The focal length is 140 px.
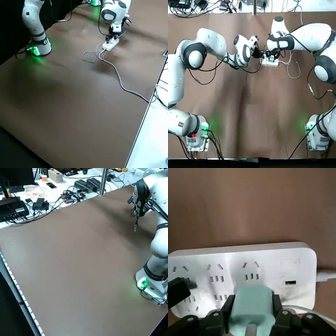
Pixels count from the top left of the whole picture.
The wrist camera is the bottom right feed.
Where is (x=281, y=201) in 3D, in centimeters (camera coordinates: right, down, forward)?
(3.4, -5.8, 15.4)

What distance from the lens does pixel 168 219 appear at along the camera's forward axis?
171 millimetres

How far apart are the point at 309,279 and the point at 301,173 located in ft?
0.385

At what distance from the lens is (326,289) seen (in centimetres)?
18.3

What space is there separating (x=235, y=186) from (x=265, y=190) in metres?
0.034

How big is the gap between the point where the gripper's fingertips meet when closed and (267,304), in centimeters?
2.6

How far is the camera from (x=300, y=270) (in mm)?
147

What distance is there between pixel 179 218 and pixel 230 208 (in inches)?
2.52

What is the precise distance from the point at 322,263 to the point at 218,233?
14.0cm

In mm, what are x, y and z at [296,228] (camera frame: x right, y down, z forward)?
(54, -29, 162)

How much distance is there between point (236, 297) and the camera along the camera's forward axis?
143 mm

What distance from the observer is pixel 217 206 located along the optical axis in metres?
0.162

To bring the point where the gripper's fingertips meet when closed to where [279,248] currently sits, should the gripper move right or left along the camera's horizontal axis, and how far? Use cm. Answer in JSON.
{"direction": "right", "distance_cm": 2.6}

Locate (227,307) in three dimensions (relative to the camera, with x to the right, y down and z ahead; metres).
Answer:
(-0.022, 0.050, 0.123)

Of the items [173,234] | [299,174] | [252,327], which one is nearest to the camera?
[252,327]

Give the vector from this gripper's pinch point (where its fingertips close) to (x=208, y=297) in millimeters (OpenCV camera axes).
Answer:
(-56, 0, 13)

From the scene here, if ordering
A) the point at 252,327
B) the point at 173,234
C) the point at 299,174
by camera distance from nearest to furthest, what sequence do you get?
the point at 252,327 → the point at 299,174 → the point at 173,234

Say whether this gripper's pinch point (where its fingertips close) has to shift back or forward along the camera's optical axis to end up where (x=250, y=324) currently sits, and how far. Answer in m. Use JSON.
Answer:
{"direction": "back", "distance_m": 0.036}

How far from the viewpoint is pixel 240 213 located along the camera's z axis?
0.162m

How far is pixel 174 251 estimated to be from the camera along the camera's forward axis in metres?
0.179

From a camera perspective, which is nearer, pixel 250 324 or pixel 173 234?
pixel 250 324

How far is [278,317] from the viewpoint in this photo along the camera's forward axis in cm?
10.0

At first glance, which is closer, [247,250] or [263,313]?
[263,313]

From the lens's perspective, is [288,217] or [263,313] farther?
[288,217]

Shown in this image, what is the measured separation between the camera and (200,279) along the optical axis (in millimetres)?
162

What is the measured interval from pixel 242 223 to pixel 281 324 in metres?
0.117

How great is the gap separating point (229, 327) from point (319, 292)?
13.2 cm
